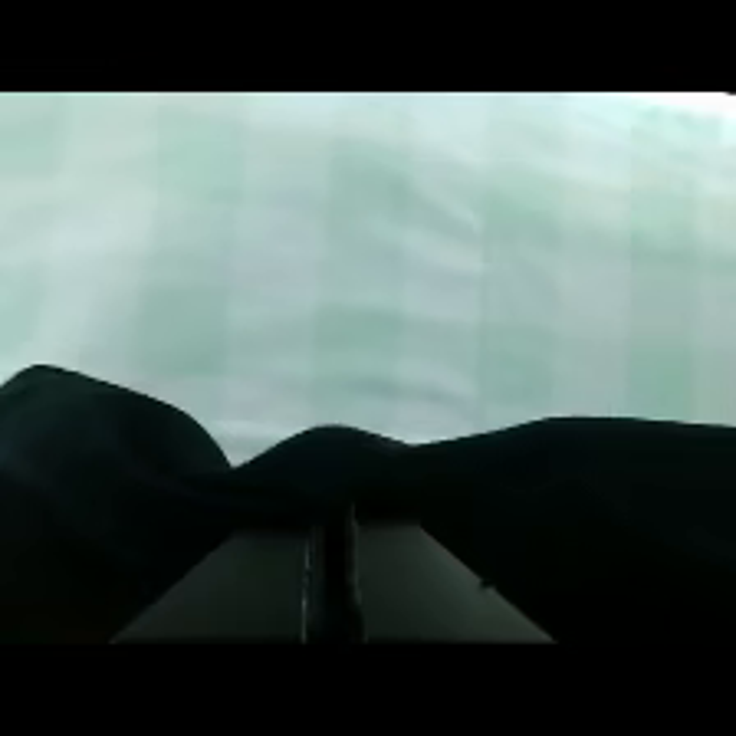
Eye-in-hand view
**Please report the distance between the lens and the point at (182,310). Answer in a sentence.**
In this image, the depth of the point at (182,310) is roughly 340 mm.

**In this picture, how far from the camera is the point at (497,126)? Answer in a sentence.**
The camera sees the point at (497,126) at a depth of 379 mm.

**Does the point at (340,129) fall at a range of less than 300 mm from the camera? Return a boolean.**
false

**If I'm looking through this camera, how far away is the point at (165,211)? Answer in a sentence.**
Relative to the camera, the point at (165,211) sits at a depth of 341 mm.

